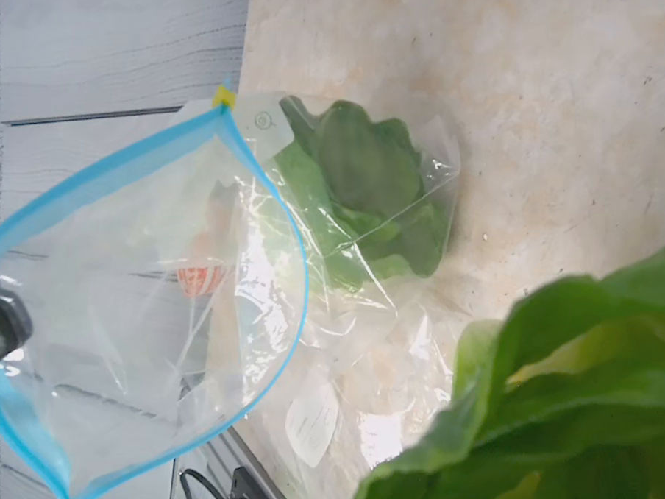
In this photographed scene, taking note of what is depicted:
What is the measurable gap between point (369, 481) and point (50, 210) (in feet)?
0.47

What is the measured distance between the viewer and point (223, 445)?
1.954 feet

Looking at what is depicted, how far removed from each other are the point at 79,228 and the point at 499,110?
9.10 inches

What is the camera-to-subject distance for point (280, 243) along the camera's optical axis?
21.1cm

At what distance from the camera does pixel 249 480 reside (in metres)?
0.54

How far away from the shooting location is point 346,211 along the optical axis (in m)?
0.29

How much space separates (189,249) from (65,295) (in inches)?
1.63

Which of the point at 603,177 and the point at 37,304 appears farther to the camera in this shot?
the point at 603,177

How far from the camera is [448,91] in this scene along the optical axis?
1.097 feet

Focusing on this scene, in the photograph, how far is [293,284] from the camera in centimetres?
21.5

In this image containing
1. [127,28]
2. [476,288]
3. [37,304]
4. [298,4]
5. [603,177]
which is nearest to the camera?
[37,304]

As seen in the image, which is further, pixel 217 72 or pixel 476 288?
pixel 217 72

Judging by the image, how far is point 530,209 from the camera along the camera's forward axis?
10.83 inches

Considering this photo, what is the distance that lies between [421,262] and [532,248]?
7.5 centimetres

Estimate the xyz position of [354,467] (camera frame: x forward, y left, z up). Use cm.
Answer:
(41.1, -2.1, -17.2)

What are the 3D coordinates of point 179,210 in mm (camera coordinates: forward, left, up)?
(194, 54, 12)

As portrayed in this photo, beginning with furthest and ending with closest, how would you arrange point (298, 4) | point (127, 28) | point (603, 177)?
point (127, 28) > point (298, 4) > point (603, 177)

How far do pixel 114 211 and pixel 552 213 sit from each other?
0.21 metres

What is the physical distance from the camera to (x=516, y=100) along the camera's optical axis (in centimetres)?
28.7

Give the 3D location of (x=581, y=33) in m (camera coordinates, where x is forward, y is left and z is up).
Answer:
(0.253, -0.135, 0.108)

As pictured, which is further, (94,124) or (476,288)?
(94,124)

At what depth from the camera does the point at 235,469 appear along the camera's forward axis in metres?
0.56

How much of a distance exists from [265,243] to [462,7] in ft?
0.72
